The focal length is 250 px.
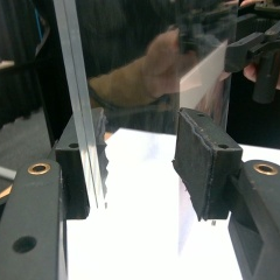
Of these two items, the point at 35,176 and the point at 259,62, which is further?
the point at 259,62

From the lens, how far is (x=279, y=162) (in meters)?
0.498

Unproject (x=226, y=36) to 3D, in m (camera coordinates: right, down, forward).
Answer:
(0.072, -0.086, 0.215)

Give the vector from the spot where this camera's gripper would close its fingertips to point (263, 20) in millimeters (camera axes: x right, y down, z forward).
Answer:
(130, -120, 163)

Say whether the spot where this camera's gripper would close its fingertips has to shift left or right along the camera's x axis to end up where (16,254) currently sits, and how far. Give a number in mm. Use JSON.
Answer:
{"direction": "left", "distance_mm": 21}

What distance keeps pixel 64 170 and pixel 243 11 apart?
0.947ft

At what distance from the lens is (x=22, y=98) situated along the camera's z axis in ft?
8.210

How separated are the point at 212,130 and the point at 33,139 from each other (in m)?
2.238

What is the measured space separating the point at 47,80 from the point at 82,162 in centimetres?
147.3

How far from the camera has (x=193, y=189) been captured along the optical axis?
96mm

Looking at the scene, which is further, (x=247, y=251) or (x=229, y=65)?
(x=229, y=65)

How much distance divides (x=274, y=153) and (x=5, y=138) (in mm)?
2213

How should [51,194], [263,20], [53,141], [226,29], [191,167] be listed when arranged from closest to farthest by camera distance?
[51,194] → [191,167] → [226,29] → [263,20] → [53,141]

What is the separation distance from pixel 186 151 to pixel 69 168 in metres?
0.047

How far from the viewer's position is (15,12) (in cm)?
224.6

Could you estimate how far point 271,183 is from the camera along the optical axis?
0.233 feet

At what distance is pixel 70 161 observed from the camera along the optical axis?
82 millimetres

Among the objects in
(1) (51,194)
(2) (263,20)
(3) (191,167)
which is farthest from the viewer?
(2) (263,20)

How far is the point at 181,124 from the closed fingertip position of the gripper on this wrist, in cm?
2.0

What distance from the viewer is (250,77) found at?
31.8 centimetres

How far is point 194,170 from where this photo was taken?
95 mm

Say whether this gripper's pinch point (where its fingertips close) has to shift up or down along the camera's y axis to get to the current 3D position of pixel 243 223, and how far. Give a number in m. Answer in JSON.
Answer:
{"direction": "down", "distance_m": 0.030}

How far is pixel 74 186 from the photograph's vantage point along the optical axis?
8.5cm

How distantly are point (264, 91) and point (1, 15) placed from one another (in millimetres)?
2496

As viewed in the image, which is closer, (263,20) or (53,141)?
(263,20)

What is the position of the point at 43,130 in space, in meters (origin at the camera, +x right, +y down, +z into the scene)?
(-0.899, -0.092, 2.304)

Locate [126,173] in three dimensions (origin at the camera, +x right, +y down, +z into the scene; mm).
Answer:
(-5, 13, 97)
